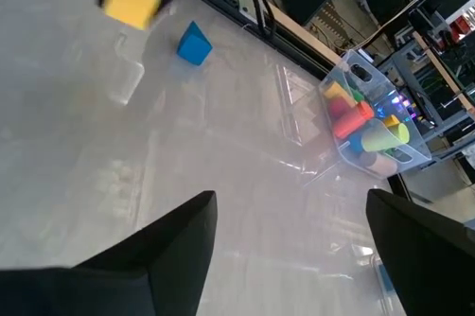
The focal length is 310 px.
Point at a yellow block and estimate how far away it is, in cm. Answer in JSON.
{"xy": [132, 0], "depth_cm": 22.9}
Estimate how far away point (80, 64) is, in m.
0.250
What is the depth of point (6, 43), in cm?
21.8
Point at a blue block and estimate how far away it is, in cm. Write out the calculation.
Position in the image: (195, 46)
Edge pixels: (186, 59), (202, 33)
Size in the image = sqrt((202 - 186)^2 + (59 - 33)^2) = 31 px
Physical size: about 3.3 cm
Depth = focal length * physical size / size in the image = 310 * 3.3 / 31 = 33.0 cm
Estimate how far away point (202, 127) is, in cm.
30.4
